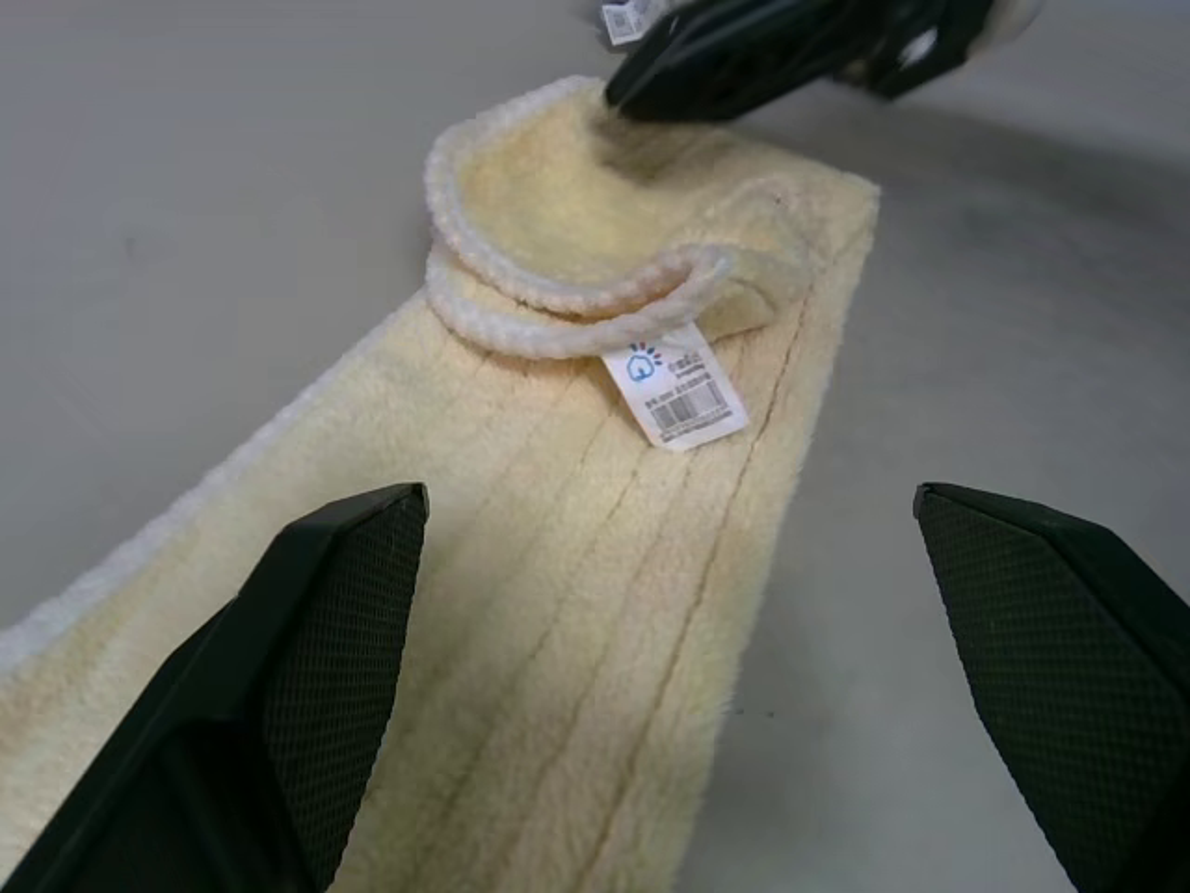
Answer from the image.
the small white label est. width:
0.023 m
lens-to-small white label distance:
0.173 m
